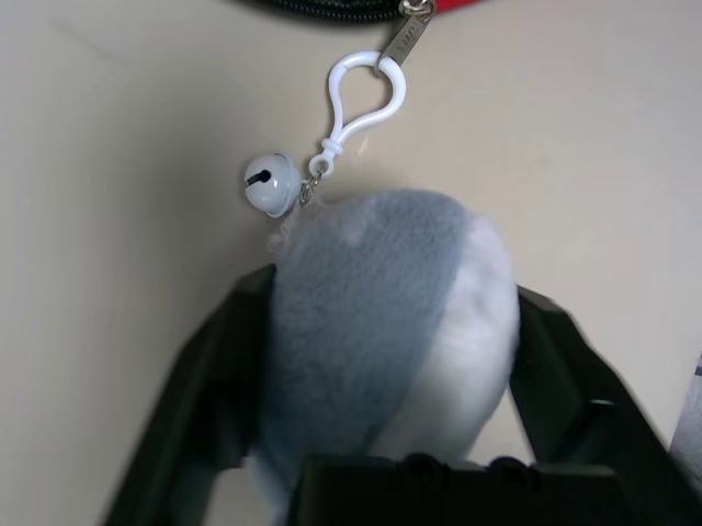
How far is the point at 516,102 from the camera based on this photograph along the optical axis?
0.171 metres

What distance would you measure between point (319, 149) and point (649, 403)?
0.568ft

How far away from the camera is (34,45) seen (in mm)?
159

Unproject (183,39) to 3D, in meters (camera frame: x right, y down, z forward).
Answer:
(-0.062, -0.084, 0.161)

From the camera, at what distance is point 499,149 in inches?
6.76

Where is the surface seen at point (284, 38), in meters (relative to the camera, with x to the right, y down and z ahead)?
(-0.025, -0.085, 0.162)

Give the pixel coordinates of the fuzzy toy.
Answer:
(378, 318)

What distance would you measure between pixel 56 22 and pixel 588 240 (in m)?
0.221

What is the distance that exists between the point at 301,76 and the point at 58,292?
0.407ft

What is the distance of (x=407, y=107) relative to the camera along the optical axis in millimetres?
169

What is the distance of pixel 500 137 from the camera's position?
6.76 inches

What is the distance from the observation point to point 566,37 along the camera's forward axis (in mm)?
171

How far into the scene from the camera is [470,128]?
0.560 feet

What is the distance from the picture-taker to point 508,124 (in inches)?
6.76
